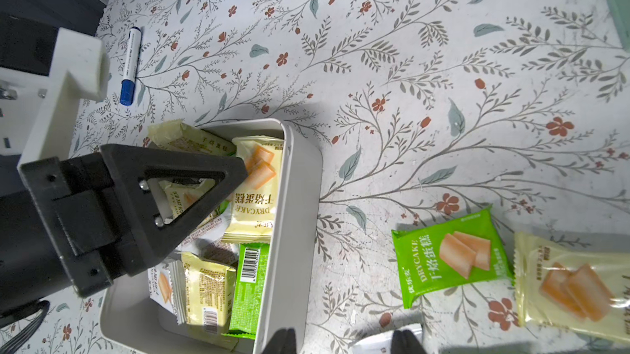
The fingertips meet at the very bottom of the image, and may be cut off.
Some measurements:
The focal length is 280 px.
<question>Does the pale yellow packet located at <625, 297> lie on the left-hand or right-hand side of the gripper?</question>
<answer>Right</answer>
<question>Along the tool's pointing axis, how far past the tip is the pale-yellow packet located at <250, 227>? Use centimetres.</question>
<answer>13 centimetres</answer>
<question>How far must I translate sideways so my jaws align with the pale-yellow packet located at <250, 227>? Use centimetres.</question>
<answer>Left: 8 centimetres</answer>
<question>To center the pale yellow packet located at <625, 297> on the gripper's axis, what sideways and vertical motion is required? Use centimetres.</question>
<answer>Right: 15 centimetres and down: 3 centimetres</answer>
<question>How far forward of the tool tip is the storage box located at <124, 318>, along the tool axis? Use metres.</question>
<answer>0.13 metres</answer>
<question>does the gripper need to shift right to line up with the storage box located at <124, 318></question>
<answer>No</answer>
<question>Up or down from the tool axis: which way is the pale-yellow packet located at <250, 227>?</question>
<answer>Down</answer>
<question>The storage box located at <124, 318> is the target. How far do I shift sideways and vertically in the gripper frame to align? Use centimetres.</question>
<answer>Left: 22 centimetres and down: 14 centimetres</answer>
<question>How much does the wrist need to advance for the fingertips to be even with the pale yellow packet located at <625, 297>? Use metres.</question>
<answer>0.05 metres</answer>
